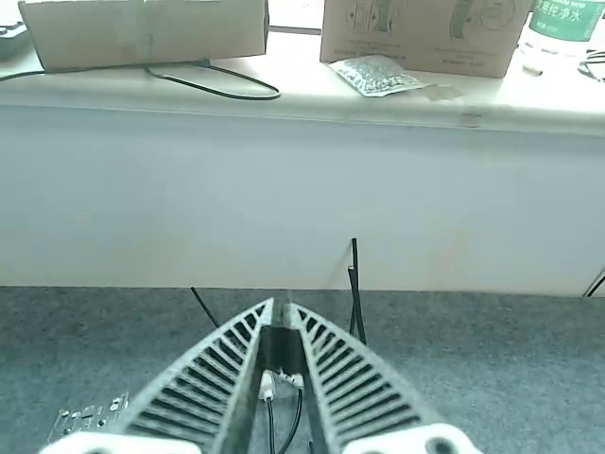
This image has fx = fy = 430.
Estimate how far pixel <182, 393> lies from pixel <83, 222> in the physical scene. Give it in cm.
~43.9 cm

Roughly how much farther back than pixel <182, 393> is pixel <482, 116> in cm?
~29.6 cm

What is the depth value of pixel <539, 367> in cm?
~47.2 cm

